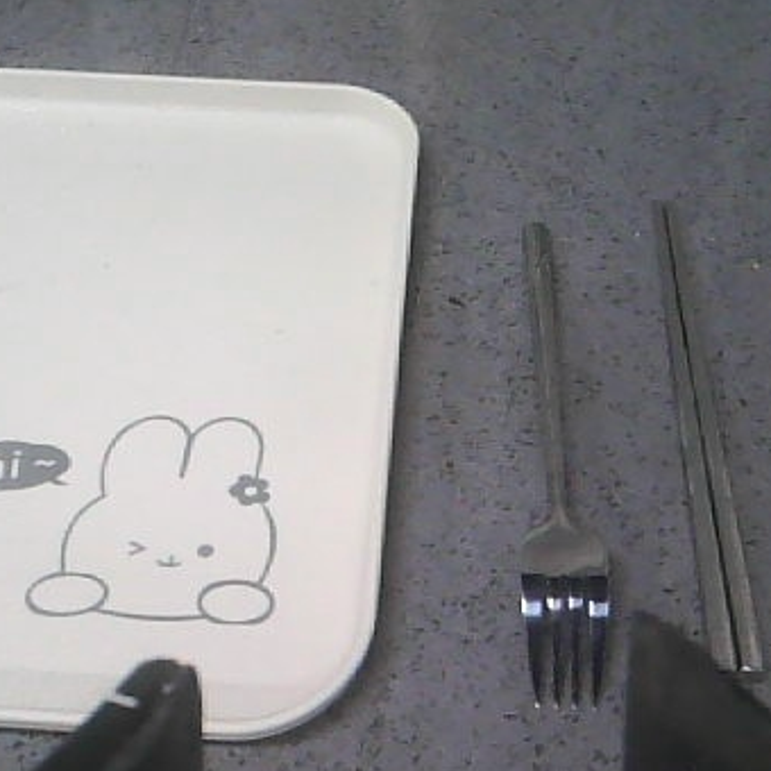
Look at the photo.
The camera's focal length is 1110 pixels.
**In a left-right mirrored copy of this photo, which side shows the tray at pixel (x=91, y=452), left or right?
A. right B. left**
A

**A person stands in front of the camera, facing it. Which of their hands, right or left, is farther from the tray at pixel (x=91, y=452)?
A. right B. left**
B

